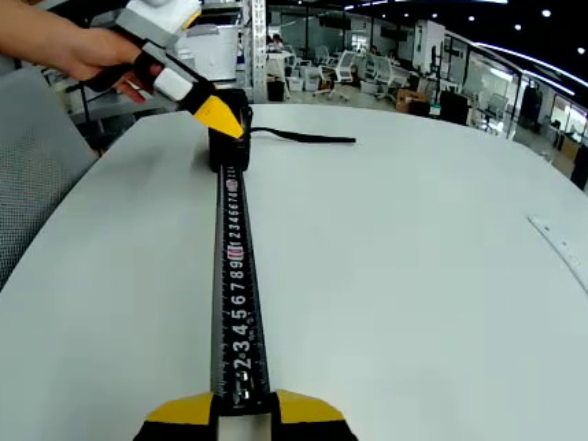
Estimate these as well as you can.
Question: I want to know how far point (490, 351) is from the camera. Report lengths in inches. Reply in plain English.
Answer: From where the picture was taken, point (490, 351) is about 5.8 in away.

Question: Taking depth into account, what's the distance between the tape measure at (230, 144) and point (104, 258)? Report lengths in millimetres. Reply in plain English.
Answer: The vector from the tape measure at (230, 144) to point (104, 258) has a length of 170 mm.

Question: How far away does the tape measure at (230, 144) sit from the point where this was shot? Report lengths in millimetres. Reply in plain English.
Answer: In this image, the depth of the tape measure at (230, 144) is roughly 294 mm.

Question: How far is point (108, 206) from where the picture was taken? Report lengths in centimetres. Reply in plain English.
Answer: Point (108, 206) is at a depth of 24.8 cm.

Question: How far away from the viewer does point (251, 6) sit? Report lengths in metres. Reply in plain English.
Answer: In camera coordinates, point (251, 6) has a depth of 0.826 m.

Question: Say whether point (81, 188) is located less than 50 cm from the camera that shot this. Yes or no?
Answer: yes

